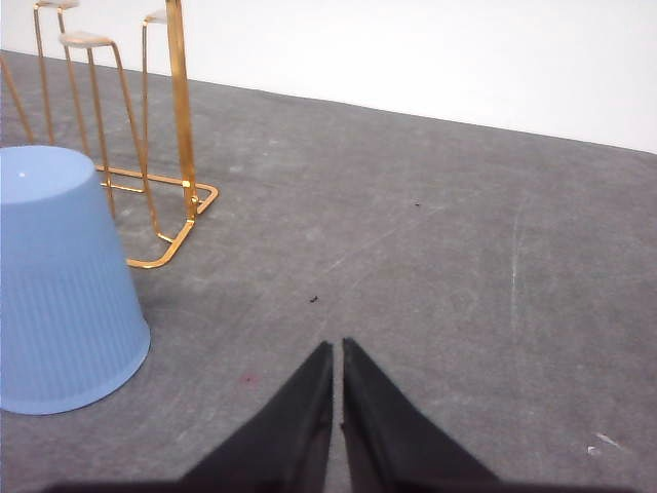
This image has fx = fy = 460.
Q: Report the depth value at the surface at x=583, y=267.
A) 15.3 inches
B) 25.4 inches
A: A) 15.3 inches
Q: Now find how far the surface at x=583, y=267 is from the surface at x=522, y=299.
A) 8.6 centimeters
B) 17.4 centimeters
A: A) 8.6 centimeters
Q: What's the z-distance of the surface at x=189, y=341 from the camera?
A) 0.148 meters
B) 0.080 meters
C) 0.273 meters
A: C) 0.273 meters
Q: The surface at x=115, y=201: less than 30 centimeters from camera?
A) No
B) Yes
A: A) No
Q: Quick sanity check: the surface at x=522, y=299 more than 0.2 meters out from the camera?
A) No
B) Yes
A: B) Yes
